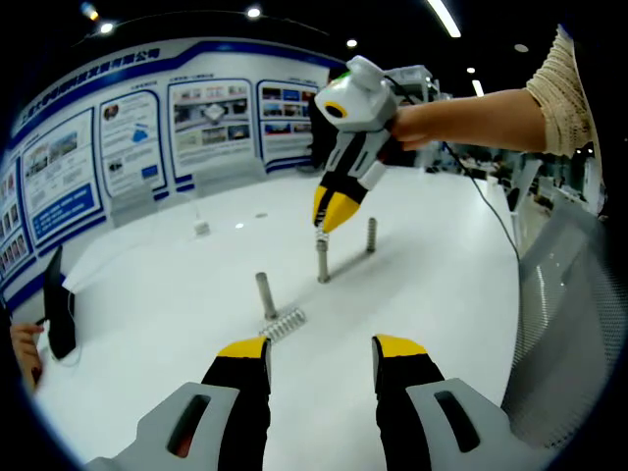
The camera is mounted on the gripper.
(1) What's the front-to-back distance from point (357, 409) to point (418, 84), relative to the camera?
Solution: Roughly 149.1 centimetres
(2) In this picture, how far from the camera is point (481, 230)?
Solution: Roughly 39.4 centimetres
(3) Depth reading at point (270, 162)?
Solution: Roughly 225.8 centimetres
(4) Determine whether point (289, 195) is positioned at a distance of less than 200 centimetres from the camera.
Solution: Yes
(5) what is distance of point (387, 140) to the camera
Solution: Roughly 19.2 centimetres
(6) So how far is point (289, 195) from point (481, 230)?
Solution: Roughly 63.0 centimetres
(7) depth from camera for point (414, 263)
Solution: Roughly 29.9 centimetres
